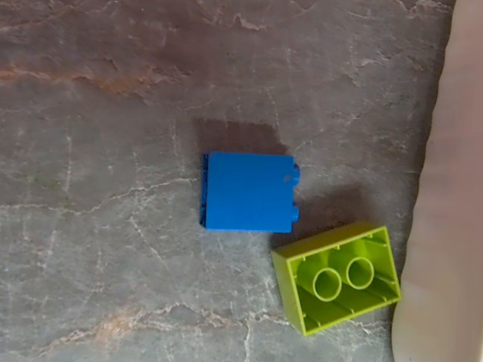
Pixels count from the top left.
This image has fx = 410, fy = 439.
- If a person has spotted the green brick located at (x=336, y=272), is looking leftward in the picture the right advice for finding the blue brick located at (x=248, y=182)?
= yes
- Suppose the robot is aiming for the green brick located at (x=336, y=272) but is positioned above the blue brick located at (x=248, y=182) by mistake. To fix this, should it move left or right?
= right
